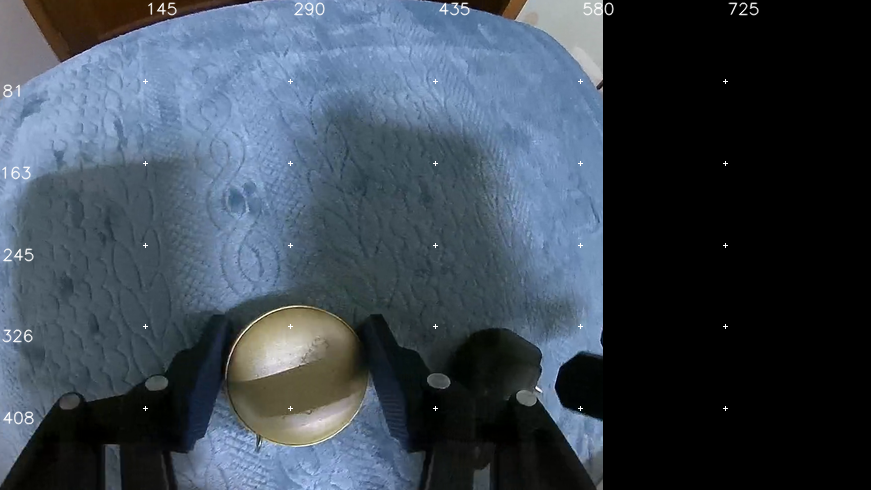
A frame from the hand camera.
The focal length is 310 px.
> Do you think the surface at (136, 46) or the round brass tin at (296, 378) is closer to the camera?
the round brass tin at (296, 378)
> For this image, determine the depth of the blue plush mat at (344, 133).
141 mm
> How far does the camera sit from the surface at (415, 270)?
126 mm
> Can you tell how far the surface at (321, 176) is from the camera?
134 mm
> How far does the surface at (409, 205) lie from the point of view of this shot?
134 mm
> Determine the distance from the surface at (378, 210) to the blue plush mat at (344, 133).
42 mm
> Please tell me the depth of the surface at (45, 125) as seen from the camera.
136 mm
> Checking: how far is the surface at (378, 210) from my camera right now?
132 mm
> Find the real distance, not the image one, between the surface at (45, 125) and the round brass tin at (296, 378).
204 mm
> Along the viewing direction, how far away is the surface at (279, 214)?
129 mm
